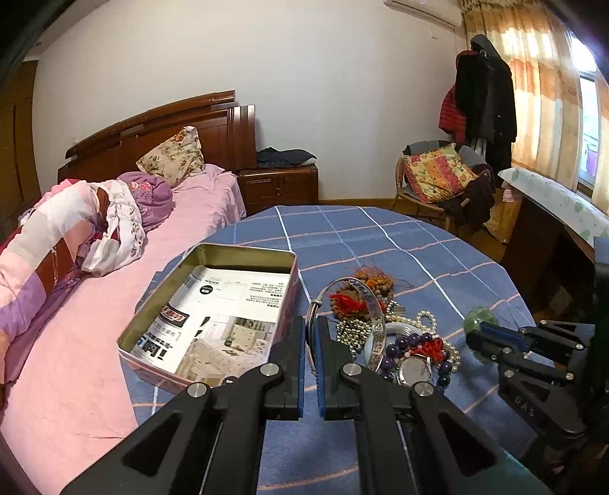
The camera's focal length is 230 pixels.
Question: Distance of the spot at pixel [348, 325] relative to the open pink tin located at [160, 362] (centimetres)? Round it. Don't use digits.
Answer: Twenty-one centimetres

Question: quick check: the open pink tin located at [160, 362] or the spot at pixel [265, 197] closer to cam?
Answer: The open pink tin located at [160, 362]

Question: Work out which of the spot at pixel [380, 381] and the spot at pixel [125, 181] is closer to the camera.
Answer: The spot at pixel [380, 381]

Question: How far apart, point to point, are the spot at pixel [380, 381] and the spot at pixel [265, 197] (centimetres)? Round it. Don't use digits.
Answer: One hundred fifty-five centimetres

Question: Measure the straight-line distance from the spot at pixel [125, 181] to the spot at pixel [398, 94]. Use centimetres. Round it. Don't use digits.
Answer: Two hundred eight centimetres

